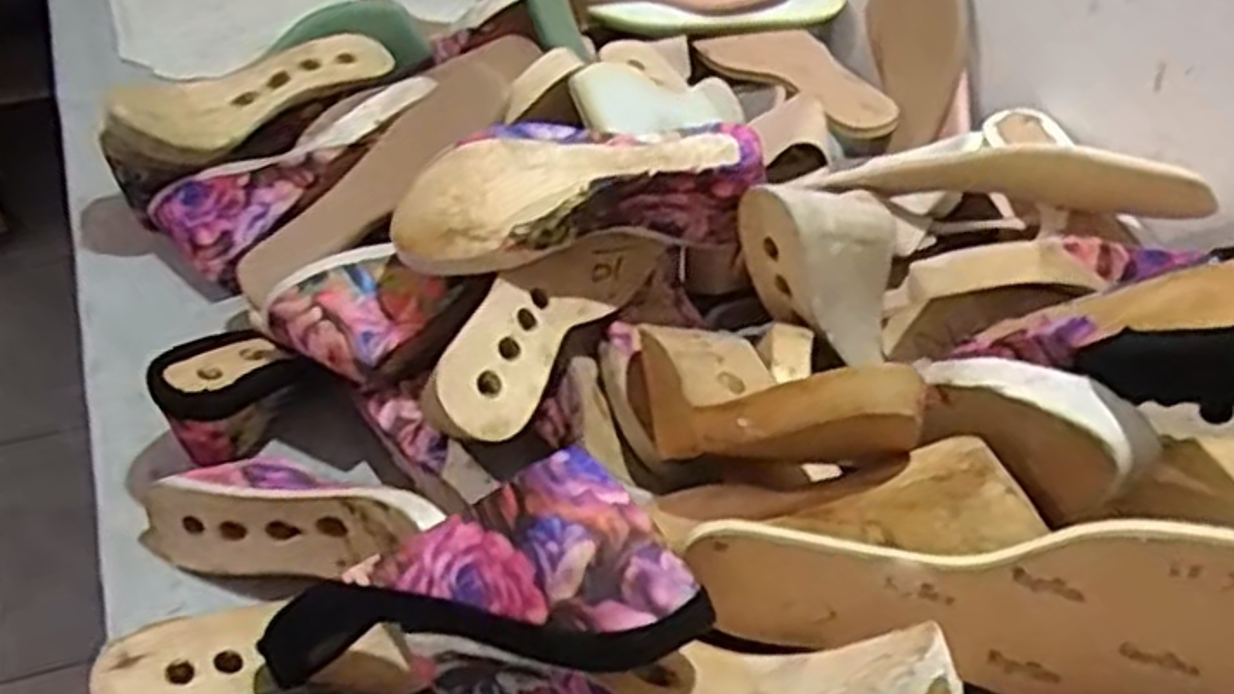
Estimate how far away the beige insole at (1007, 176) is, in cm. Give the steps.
Edges: (800, 183), (1209, 214)
Real size: about 25.9 cm
Size in pixels = sqrt((1209 - 800)^2 + (214 - 183)^2) = 410 px
Focal length: about 1070 px
Distance = focal length * real size / size in pixels = 1070 * 25.9 / 410 = 67.6 cm
